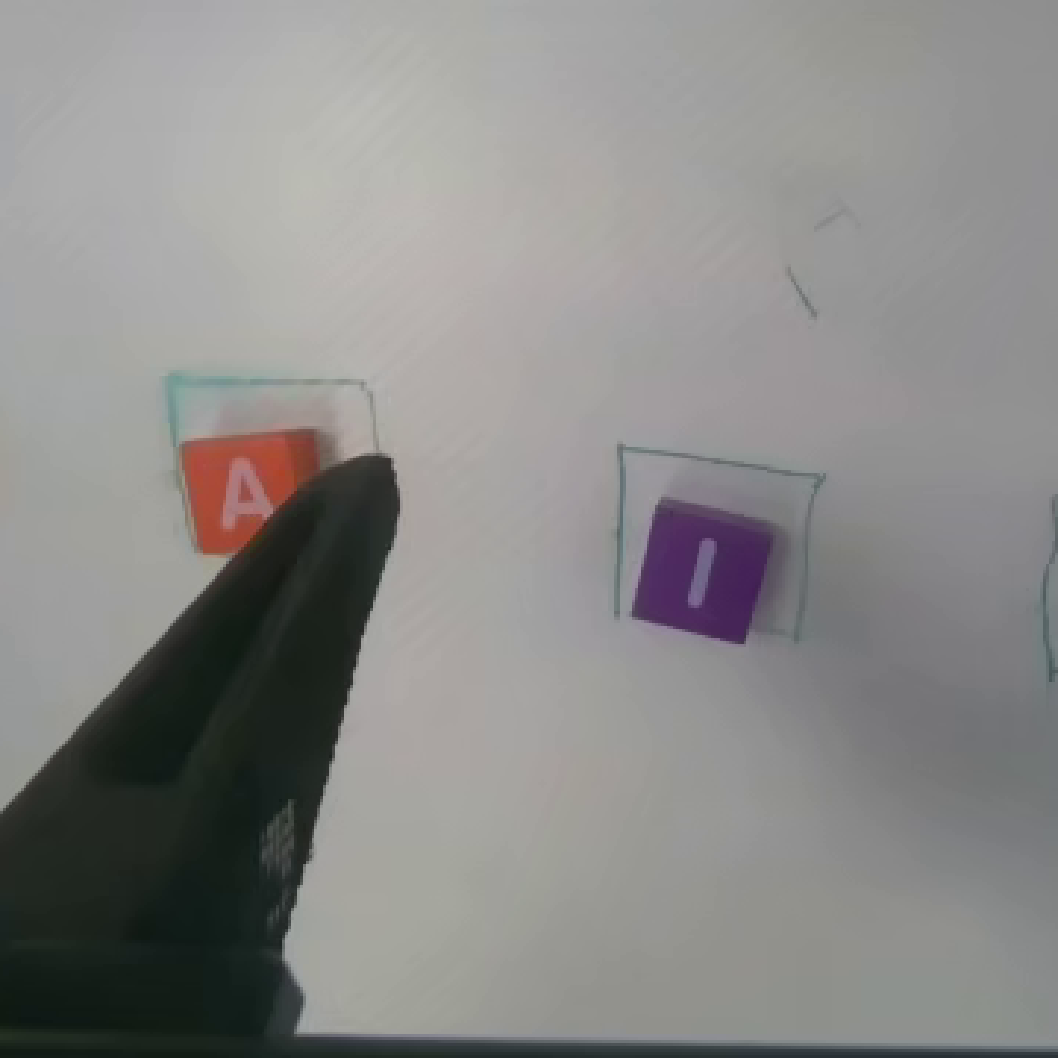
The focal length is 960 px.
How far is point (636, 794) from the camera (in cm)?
26.6
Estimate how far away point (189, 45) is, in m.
0.235
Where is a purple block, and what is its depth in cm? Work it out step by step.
Location: (709, 545)
Endpoints: (688, 631), (718, 511)
Span in pixels = sqrt((718 - 688)^2 + (631 - 511)^2) = 124 px
Actual span ≈ 3.1 cm
Distance from the camera = focal length * actual span / span in pixels = 960 * 3.1 / 124 = 24.0 cm
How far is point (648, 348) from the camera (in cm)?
24.1
